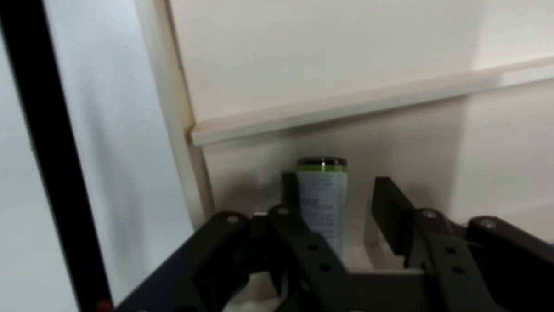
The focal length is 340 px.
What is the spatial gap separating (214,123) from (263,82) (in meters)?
0.03

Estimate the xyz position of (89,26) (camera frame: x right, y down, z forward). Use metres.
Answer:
(-0.079, -0.054, 0.142)

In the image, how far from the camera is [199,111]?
0.517 ft

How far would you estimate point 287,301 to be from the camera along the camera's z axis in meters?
0.09

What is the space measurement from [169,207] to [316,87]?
0.09 metres

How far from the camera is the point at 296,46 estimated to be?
153 millimetres

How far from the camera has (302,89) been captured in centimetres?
16.0

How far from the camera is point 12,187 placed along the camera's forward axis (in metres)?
0.16

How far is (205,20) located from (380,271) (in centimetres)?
12.0

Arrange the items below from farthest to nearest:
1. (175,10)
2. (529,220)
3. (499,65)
(529,220), (499,65), (175,10)

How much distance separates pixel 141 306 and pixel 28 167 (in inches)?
4.65

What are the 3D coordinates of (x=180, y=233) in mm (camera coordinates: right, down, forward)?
(-51, 41, 176)

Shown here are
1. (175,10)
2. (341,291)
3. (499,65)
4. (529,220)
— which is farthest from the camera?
(529,220)

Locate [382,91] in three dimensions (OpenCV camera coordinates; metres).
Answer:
(0.051, -0.031, 0.163)

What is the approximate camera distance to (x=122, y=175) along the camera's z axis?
16.3 centimetres

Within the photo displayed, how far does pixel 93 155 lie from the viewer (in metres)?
0.16

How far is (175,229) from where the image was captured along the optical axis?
0.17 meters

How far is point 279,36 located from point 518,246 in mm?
120

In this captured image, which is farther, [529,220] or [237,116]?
[529,220]

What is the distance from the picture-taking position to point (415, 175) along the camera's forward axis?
186 millimetres

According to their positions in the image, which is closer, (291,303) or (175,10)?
(291,303)

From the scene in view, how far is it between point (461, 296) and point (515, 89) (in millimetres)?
147

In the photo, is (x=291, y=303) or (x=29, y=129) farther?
(x=29, y=129)
